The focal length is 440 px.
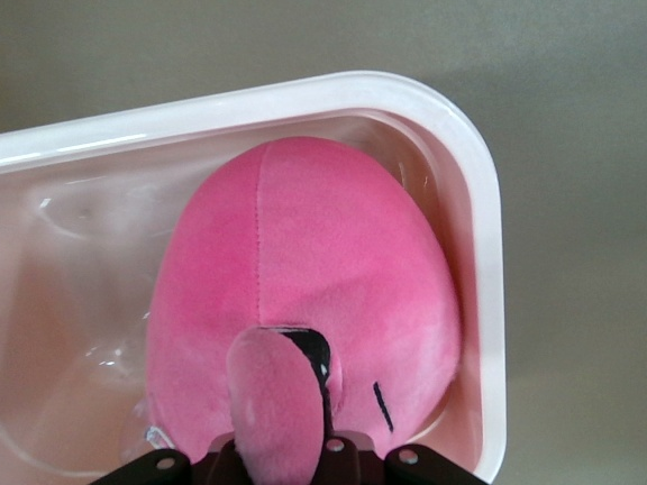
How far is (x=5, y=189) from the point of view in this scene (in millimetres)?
304

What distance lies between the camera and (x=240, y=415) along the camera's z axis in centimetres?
11.3

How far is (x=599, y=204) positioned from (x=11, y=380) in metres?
0.440

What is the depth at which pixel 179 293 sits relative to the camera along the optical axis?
0.617 ft

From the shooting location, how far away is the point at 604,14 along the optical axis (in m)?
0.279

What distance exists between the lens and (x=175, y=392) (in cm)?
17.3

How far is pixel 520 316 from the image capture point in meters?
0.347

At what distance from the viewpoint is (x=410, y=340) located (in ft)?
0.603

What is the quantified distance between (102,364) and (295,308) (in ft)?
0.890

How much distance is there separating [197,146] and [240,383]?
22.2 cm

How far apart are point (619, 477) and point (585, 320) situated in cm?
17.4

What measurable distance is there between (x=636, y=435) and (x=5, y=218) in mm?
545

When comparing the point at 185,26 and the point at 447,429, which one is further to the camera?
the point at 185,26

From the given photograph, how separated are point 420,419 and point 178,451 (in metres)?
0.115

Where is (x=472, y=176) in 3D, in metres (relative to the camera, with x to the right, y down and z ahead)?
(0.057, -0.025, 0.167)

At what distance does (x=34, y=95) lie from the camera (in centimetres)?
30.9

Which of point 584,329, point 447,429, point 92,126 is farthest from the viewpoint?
point 584,329

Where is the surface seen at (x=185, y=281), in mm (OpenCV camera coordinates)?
(-60, 17, 188)

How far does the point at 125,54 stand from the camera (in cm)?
29.8

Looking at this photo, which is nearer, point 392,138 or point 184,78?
point 392,138

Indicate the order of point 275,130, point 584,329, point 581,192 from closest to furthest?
point 275,130 < point 581,192 < point 584,329

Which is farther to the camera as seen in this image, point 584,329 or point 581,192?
point 584,329

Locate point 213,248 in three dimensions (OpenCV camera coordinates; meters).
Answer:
(-0.047, 0.003, 0.186)
